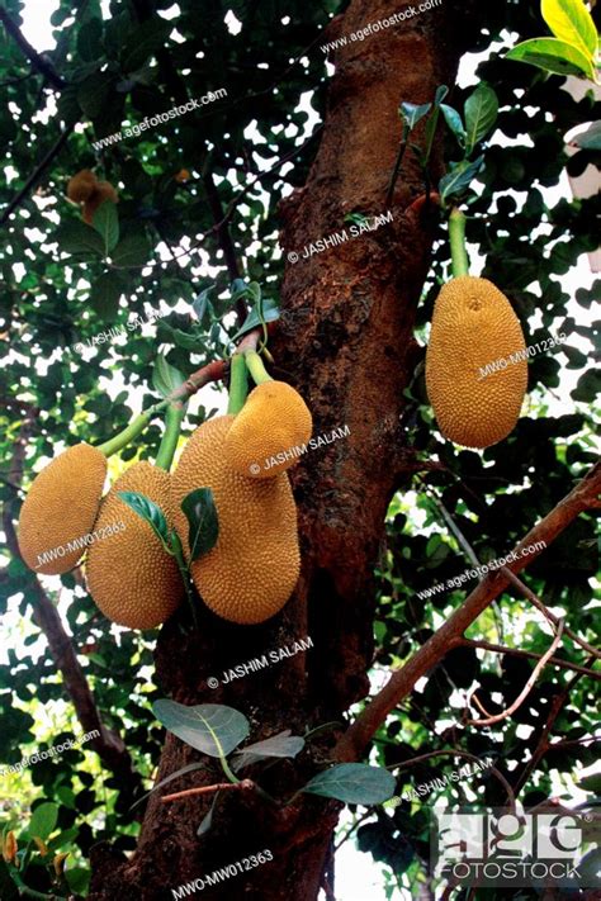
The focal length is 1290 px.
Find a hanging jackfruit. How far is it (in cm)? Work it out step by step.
Location: (242, 530)
Edge pixels: (204, 423), (268, 619)
Apparent span = sqrt((268 - 204)**2 + (619 - 423)**2) = 206 px
True span ~ 36.2 cm
Depth = focal length * true span / apparent span = 1290 * 36.2 / 206 = 226.7 cm
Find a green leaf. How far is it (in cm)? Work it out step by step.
Location: (203, 725)
Edge pixels: (154, 711), (245, 736)
Apparent span = sqrt((245 - 154)**2 + (736 - 711)**2) = 94 px
True span ~ 15.0 cm
Depth = focal length * true span / apparent span = 1290 * 15.0 / 94 = 205.9 cm
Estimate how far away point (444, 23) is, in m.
3.341
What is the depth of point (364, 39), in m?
3.229
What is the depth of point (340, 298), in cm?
271.2
